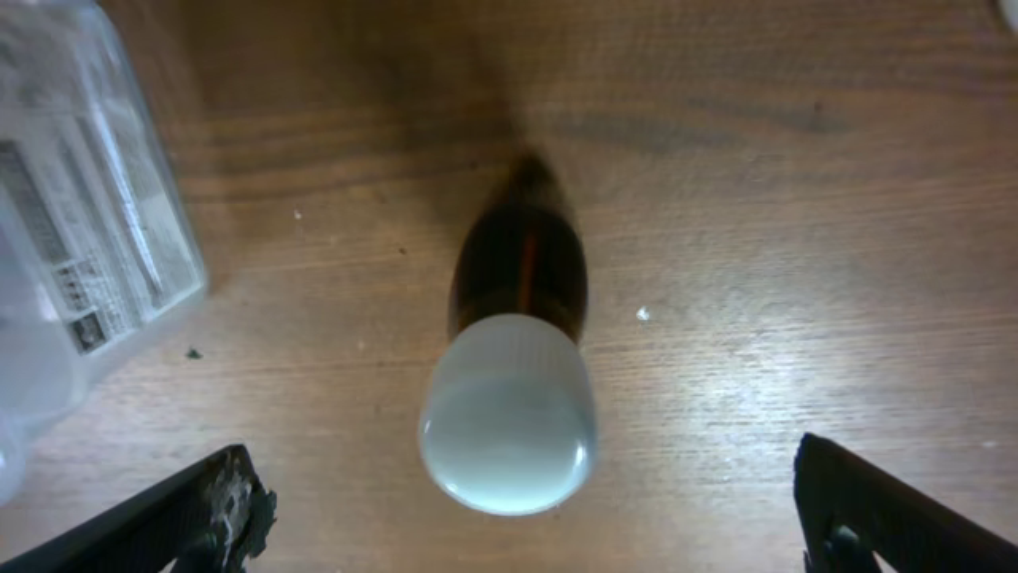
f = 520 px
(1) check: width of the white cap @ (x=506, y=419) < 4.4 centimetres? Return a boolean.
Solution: True
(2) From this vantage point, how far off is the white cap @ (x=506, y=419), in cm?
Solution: 8.2
